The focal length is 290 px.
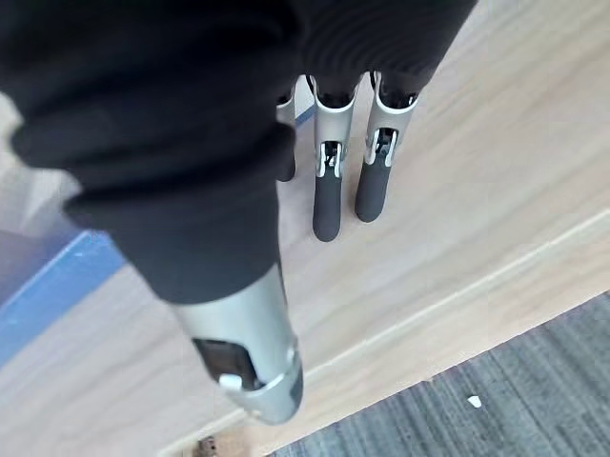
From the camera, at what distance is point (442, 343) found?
11.8cm

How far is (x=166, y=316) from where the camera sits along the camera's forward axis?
19.9cm

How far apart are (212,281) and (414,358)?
0.10 meters

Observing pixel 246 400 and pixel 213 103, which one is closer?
pixel 213 103

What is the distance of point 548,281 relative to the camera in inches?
4.22

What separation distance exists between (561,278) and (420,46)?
0.10 m

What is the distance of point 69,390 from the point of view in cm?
22.0

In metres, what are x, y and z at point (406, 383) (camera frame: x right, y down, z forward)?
(0.046, 0.060, 0.121)

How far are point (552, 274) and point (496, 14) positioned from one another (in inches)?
5.78

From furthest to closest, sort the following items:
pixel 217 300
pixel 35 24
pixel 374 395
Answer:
pixel 374 395, pixel 217 300, pixel 35 24

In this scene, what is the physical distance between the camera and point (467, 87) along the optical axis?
0.496 ft

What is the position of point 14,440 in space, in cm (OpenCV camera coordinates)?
(-23.3, 16.8, 23.4)

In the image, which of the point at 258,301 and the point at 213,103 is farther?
the point at 258,301

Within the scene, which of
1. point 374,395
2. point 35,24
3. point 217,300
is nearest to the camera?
point 35,24

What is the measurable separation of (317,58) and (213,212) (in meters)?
0.04

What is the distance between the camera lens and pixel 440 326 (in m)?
0.12

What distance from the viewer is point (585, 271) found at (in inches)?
4.02

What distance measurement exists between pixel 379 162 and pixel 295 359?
90 mm

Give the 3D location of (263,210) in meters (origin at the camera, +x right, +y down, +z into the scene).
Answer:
(-0.006, -0.005, 0.051)

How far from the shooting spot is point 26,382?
0.24m

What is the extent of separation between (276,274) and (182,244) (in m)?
0.02

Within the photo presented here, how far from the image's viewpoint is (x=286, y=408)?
0.08 m

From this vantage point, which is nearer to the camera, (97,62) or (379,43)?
(97,62)
